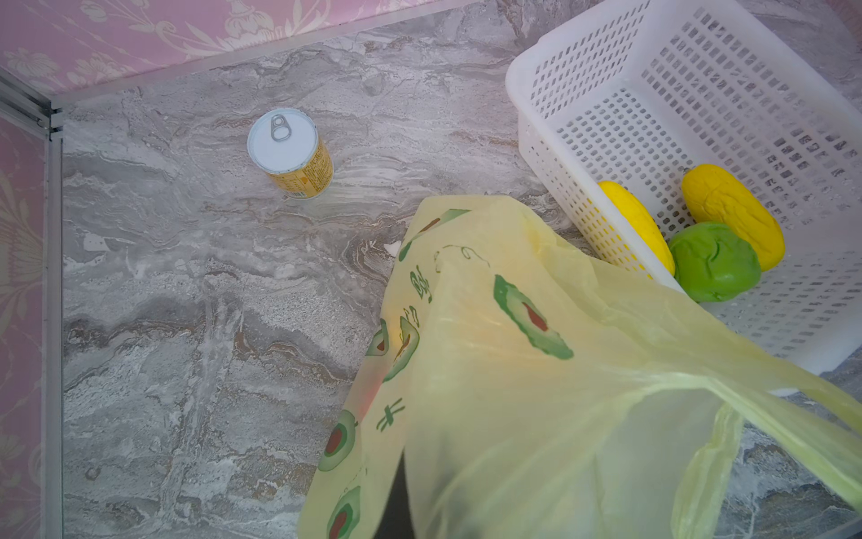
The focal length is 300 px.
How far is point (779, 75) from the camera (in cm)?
30.9
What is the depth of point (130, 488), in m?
0.300
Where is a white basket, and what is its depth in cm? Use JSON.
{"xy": [660, 86], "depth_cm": 39.2}
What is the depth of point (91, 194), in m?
0.376
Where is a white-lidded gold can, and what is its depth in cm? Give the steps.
Position in the image: (285, 144)
Edges: (269, 175), (317, 129)
Size in the image = √((317 − 269)² + (175 − 129)²) = 66 px
Physical size ≈ 6.9 cm
Depth = focal length × physical size / size in the image = 300 × 6.9 / 66 = 31.4 cm
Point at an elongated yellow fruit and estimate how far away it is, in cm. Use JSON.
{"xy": [635, 210], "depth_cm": 30.9}
